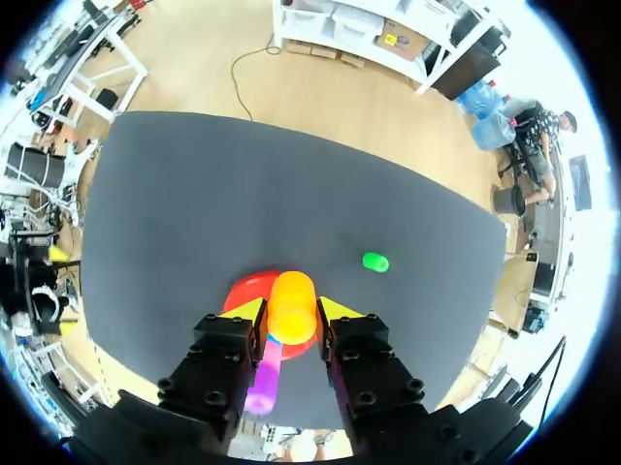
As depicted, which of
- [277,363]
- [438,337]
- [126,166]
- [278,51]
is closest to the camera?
[277,363]

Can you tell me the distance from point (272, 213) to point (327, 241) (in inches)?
4.07

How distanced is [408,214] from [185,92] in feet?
5.125

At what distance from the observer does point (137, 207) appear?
32.1 centimetres

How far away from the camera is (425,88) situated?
98.8 cm

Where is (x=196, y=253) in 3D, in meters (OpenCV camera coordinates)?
(-0.180, 0.048, 0.330)

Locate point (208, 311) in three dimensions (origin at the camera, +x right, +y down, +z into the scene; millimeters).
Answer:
(-167, 158, 331)

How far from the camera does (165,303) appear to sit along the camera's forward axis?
0.325m

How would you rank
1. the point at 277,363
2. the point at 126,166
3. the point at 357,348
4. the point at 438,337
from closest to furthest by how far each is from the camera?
the point at 357,348
the point at 277,363
the point at 126,166
the point at 438,337

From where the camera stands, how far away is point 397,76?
3.523 ft

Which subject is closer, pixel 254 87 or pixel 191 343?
pixel 191 343

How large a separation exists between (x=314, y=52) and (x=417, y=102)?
0.799m

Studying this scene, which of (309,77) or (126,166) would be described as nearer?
(126,166)

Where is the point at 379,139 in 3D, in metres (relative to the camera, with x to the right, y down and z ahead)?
(0.491, -0.521, 1.094)

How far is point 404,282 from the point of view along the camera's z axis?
35.1 centimetres

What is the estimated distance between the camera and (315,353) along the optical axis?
13.44 inches

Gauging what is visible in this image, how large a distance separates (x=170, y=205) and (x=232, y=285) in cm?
18.7

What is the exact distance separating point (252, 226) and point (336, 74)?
129.5cm

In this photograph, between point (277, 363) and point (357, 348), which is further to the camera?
point (277, 363)

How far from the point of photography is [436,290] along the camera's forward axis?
0.356 metres

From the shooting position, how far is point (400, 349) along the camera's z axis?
35.2cm

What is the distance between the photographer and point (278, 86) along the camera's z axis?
1.080 meters

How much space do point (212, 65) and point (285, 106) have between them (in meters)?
0.726
